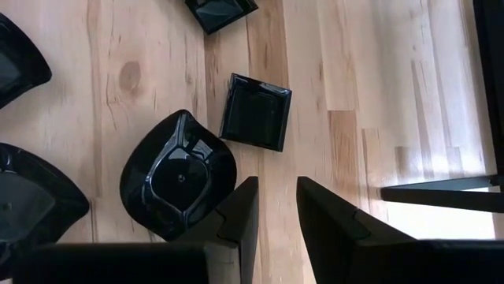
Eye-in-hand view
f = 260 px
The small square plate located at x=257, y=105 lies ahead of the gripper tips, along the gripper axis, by 5.7 inches.
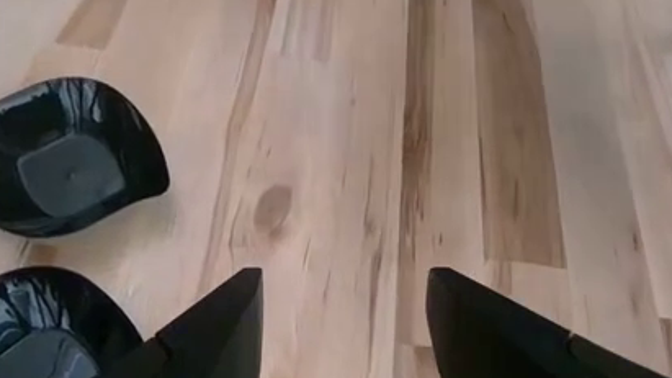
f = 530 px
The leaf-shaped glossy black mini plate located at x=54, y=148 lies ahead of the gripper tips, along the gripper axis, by 6.8 inches.
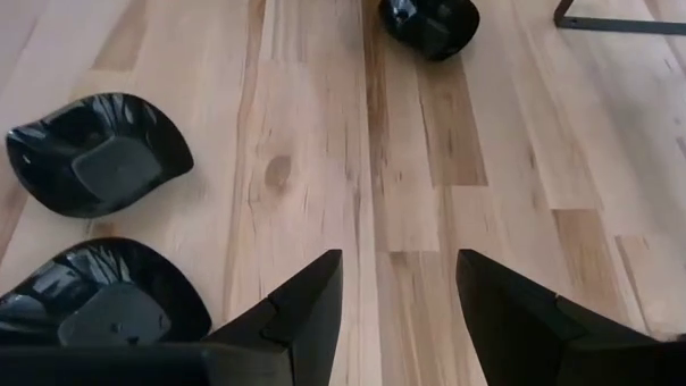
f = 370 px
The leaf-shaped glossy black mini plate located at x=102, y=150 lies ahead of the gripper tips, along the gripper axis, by 5.8 inches.
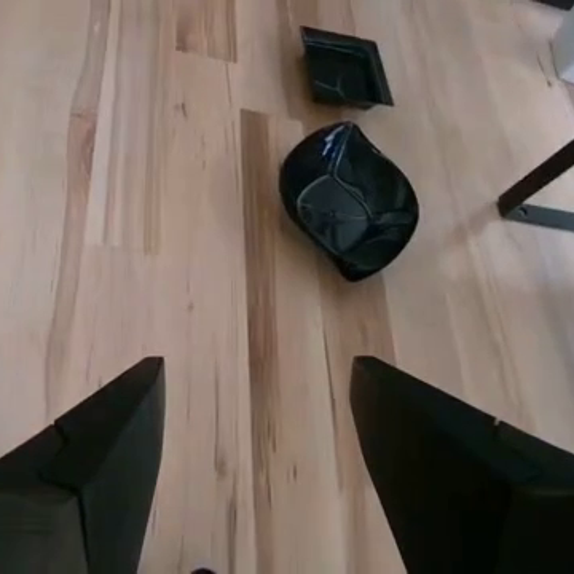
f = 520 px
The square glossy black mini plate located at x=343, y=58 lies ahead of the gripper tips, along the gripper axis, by 12.1 inches.
